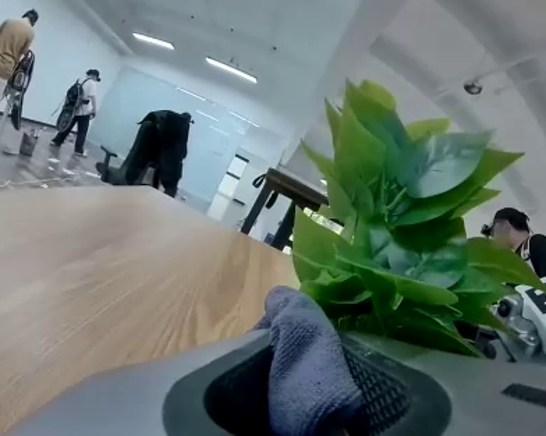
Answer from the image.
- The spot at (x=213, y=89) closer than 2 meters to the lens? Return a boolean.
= False
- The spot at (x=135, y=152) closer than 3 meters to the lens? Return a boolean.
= True
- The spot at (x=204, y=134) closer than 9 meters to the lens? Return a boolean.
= True
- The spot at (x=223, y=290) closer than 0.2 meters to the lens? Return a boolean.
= False
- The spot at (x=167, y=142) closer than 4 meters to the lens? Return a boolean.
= True
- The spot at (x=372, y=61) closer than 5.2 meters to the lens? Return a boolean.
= True
